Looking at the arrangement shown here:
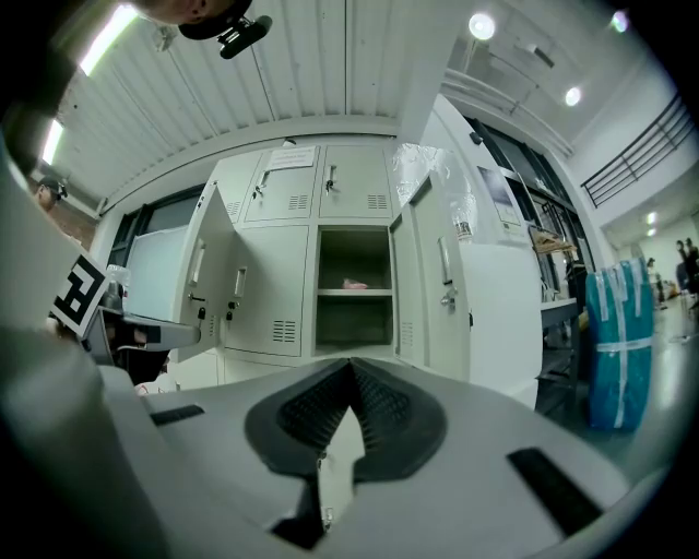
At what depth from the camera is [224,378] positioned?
40.0cm

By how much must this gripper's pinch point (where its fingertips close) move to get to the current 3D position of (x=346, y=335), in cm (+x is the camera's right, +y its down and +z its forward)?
(-0.9, 25.6, 72.0)

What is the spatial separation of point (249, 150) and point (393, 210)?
171.0cm

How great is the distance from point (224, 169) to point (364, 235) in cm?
77.9

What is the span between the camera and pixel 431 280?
32.7 cm

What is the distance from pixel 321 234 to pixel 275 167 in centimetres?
39.1

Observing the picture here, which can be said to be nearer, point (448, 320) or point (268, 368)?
point (448, 320)

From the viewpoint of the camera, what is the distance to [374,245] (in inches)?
27.87

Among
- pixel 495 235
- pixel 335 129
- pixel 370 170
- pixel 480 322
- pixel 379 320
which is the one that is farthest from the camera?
pixel 335 129

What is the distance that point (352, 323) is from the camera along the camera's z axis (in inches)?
33.09

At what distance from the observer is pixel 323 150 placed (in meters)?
0.638

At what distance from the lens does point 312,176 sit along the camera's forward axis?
59.4 cm

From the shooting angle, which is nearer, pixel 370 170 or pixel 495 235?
pixel 370 170

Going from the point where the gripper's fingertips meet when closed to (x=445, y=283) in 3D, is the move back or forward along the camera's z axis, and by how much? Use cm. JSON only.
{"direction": "forward", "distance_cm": 17.5}

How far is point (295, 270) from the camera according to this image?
49.5 cm

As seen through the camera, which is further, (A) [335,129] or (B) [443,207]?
(A) [335,129]

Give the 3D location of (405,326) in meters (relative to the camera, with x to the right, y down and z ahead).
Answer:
(0.152, 0.138, 0.425)

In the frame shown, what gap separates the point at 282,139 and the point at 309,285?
1.667 metres

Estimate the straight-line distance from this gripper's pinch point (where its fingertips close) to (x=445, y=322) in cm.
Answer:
25.2

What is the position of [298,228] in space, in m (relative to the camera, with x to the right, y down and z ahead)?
(-0.172, -0.160, 0.532)

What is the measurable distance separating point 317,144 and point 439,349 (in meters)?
0.907

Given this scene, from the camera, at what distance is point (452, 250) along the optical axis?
259 mm

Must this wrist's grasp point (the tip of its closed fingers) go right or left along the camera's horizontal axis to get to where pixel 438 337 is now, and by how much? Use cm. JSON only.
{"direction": "right", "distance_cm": 18.0}

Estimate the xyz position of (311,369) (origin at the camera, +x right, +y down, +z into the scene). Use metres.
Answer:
(-0.022, 0.055, 0.089)

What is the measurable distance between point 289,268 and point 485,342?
632mm

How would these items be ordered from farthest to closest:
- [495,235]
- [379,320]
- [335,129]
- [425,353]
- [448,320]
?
[335,129], [495,235], [379,320], [425,353], [448,320]

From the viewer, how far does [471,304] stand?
0.414 metres
